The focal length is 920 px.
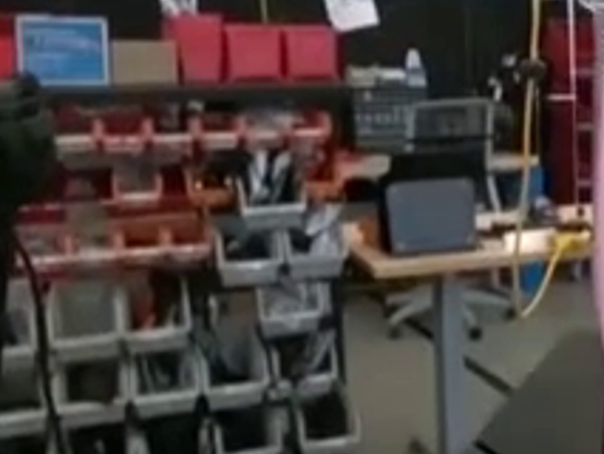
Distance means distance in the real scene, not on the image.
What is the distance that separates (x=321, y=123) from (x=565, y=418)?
2136 mm

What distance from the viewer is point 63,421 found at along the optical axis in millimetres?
2187

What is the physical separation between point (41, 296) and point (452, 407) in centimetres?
116.3

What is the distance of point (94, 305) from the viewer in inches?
86.01

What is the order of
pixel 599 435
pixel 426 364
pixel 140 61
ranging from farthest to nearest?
1. pixel 426 364
2. pixel 140 61
3. pixel 599 435

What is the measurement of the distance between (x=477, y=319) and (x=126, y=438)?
81.47 inches

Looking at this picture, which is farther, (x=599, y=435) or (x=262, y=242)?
(x=262, y=242)

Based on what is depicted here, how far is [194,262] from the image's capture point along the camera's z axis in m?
2.181

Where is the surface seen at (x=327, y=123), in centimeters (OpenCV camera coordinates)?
(6.7, -24.4, 219.8)

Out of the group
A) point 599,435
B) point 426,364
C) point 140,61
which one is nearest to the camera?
point 599,435

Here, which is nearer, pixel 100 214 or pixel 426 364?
pixel 100 214

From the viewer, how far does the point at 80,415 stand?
7.169ft

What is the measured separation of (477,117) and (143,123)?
1.731 meters

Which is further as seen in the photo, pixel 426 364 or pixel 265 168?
pixel 426 364

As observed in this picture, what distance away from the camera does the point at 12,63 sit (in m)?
2.259

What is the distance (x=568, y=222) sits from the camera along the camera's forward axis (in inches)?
97.32

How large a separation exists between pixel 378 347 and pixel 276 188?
1.899 metres

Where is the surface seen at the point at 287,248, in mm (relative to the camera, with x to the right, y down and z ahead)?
(-23, 49, 2186)

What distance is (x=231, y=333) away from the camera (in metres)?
2.257

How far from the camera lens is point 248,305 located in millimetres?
2232

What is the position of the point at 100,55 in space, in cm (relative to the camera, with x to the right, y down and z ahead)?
(-41.4, -36.8, 209.4)

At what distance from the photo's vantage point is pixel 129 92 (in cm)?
206.7

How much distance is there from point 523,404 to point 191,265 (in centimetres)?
212.0
